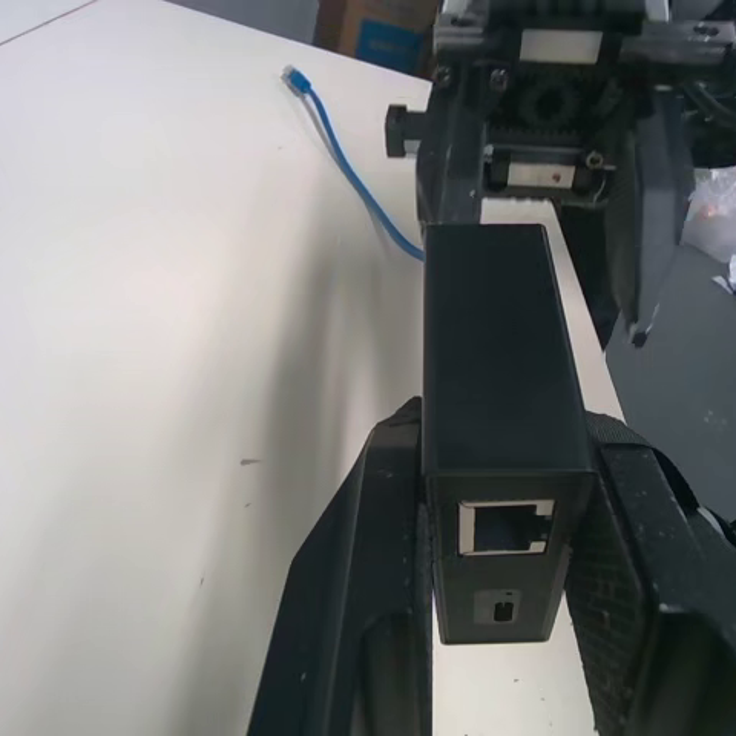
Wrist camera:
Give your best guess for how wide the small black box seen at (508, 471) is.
The physical width of the small black box seen at (508, 471) comes out to 19 millimetres.
